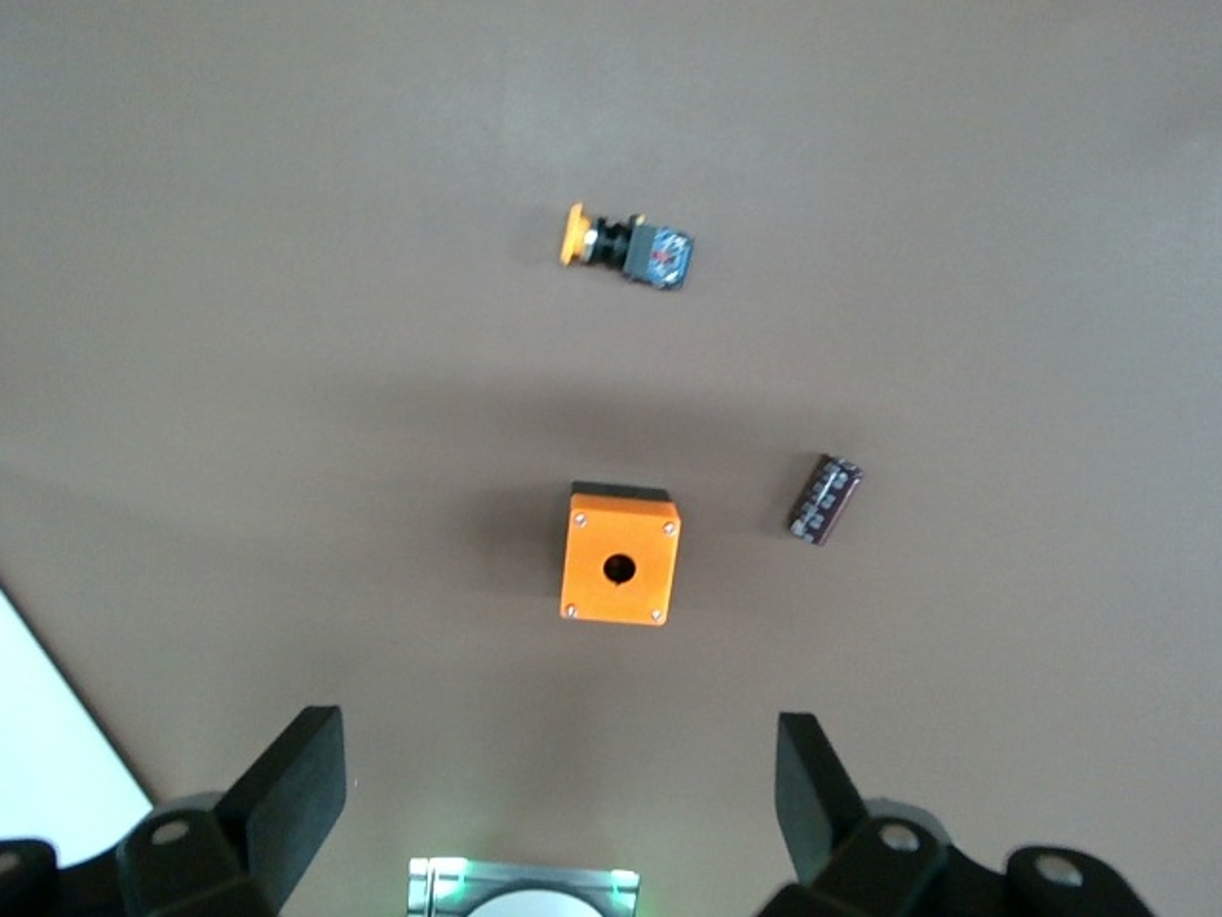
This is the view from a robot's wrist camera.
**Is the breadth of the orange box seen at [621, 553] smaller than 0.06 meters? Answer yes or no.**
No

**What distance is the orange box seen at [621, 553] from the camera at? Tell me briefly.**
0.488 meters or so.

